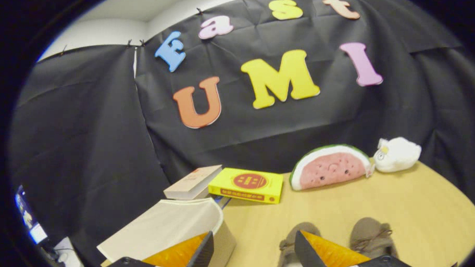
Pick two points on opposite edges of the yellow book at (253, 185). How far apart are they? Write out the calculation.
Physical span ≈ 25.3 cm
Edges: (212, 180), (281, 189)
Span in pixels = √((281 - 212)² + (189 - 180)²) = 70 px
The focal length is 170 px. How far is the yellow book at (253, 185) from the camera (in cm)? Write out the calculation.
Depth = focal length · physical span / span in pixels = 170 · 25.3 / 70 = 61.4 cm
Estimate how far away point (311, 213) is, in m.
0.43
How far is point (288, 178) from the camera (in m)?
0.69
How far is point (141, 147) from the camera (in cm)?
96.6
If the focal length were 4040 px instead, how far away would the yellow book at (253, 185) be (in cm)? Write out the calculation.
Depth = focal length · physical span / span in pixels = 4040 · 25.3 / 70 = 1460.2 cm
